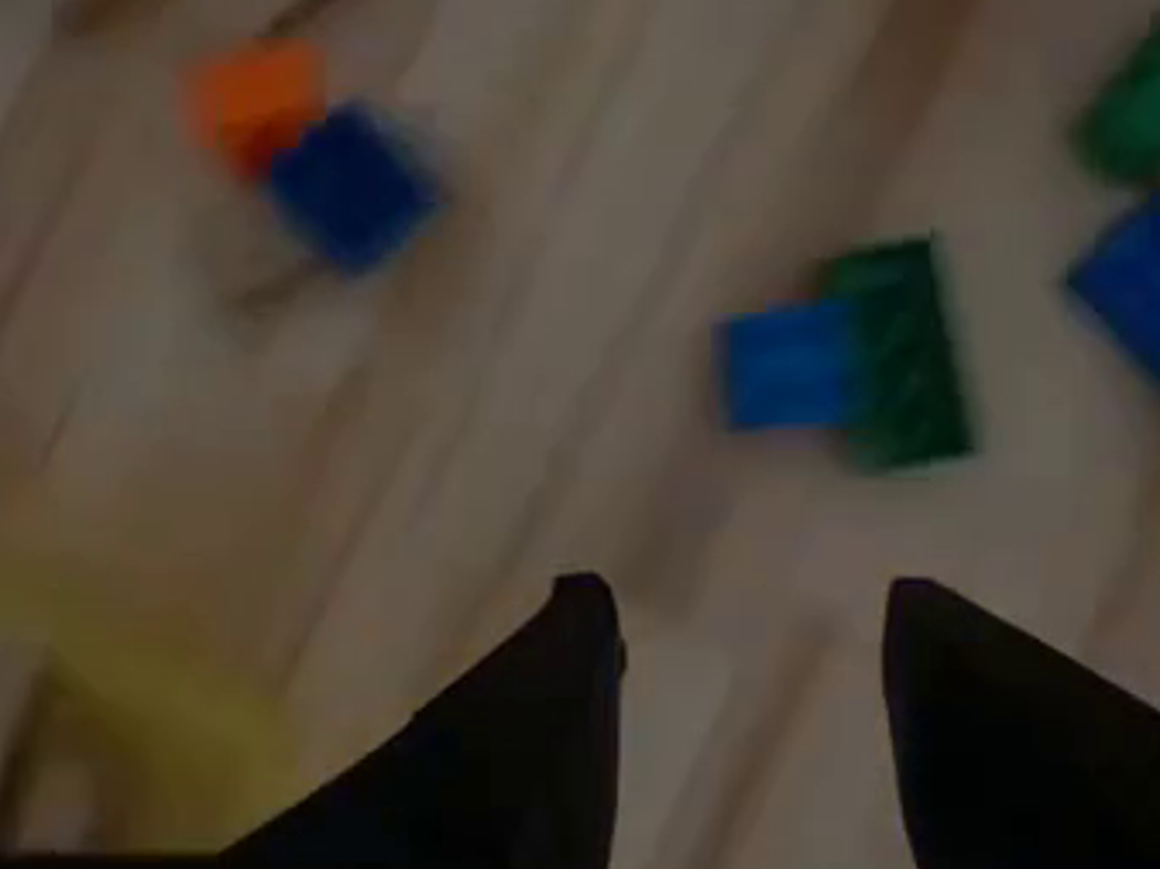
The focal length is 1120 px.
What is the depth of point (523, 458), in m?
0.318
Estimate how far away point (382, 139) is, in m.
0.279
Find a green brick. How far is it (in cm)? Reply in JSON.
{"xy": [911, 431], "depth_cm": 30.7}
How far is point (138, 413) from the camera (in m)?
0.307
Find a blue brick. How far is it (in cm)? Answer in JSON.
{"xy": [355, 190], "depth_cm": 28.1}
